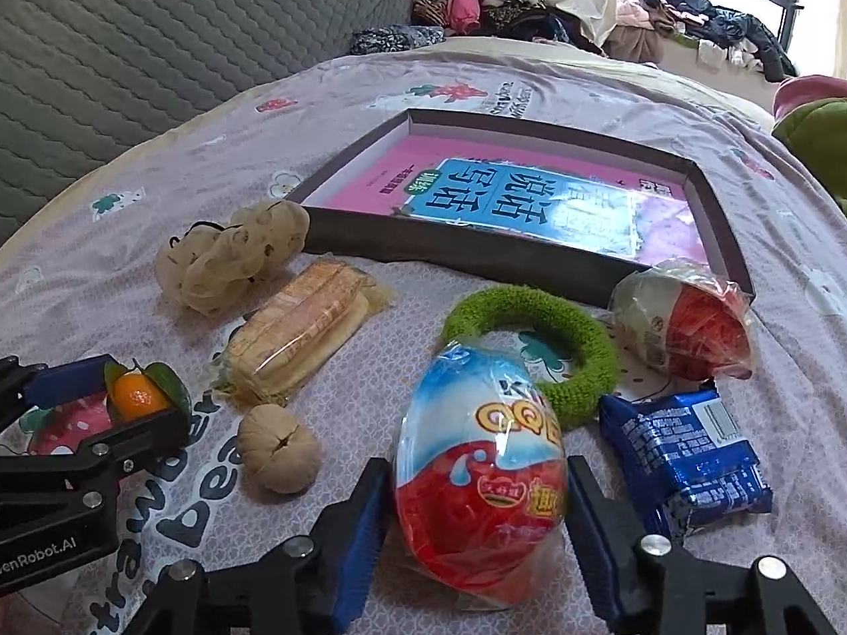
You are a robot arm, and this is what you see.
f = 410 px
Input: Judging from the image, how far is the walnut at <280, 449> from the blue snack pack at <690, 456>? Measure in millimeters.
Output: approx 139 millimeters
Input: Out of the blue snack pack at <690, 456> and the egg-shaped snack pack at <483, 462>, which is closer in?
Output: The egg-shaped snack pack is closest.
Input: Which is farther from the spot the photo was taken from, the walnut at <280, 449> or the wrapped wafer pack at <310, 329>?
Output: The farther one is the wrapped wafer pack.
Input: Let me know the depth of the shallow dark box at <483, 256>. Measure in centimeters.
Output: 22.1 centimeters from the camera.
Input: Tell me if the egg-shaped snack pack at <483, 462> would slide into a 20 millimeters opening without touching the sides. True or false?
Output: False
